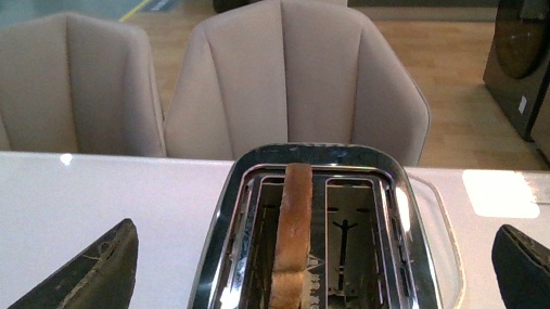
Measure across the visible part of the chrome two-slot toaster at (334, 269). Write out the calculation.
Physical size ≈ 15.3 cm
Edge pixels: (197, 269), (433, 269)
Size in the image = 433 - 197 = 236 px
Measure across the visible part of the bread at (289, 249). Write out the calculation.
Physical size ≈ 1.8 cm
Edge pixels: (276, 248), (307, 252)
Size in the image = √((307 - 276)² + (252 - 248)²) = 31 px
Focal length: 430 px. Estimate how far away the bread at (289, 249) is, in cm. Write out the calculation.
Depth = focal length · physical size / size in the image = 430 · 1.8 / 31 = 25.0 cm
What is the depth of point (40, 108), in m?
0.86
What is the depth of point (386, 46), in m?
0.85
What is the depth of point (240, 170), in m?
0.37
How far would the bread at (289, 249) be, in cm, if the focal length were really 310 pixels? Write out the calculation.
Depth = focal length · physical size / size in the image = 310 · 1.8 / 31 = 18.0 cm
